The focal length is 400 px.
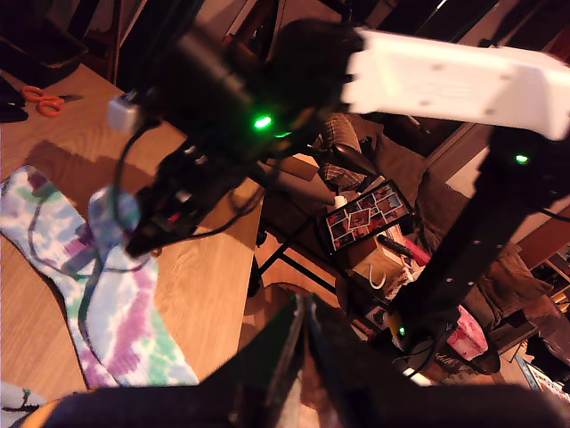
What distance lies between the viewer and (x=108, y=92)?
0.654 m

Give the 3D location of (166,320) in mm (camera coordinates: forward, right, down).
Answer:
(430, -133, 108)

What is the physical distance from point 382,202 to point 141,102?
4.241 ft

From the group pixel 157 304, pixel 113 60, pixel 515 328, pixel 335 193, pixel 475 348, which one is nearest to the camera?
pixel 157 304

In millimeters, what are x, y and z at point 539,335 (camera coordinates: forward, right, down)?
(2740, 1679, 790)

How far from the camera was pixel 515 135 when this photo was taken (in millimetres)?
401

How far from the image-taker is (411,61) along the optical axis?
31.0 cm

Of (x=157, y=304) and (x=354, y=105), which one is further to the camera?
(x=157, y=304)

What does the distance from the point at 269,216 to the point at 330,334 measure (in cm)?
213.6

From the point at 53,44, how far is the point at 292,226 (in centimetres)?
176.3

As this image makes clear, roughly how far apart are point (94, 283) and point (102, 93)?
37.8 cm

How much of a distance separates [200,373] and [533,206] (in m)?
0.379

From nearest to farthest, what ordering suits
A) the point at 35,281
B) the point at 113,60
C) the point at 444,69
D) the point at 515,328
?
the point at 444,69
the point at 35,281
the point at 113,60
the point at 515,328

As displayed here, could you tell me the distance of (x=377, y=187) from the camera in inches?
63.17

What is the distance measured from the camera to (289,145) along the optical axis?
1.144ft

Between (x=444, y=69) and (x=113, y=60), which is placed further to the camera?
(x=113, y=60)

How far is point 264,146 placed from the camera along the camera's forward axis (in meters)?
0.336

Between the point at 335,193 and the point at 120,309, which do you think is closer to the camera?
the point at 120,309

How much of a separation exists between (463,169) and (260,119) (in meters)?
3.161

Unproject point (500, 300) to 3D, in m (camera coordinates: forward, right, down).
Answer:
(2.588, 1.334, 0.524)

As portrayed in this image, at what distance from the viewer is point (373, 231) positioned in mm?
1489

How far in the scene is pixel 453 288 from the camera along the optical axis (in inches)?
19.15

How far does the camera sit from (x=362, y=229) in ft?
5.014
